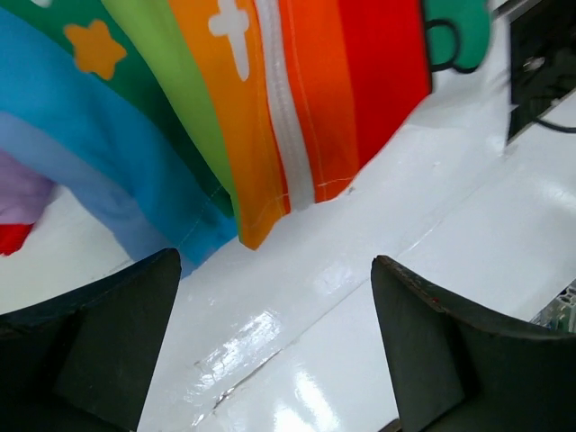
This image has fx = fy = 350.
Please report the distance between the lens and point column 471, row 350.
That's 0.068 meters.
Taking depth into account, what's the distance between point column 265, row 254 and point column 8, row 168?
~0.152 meters
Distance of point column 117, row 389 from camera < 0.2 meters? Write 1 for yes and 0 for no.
1
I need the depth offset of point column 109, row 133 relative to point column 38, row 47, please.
Point column 109, row 133 is 0.024 meters farther back.
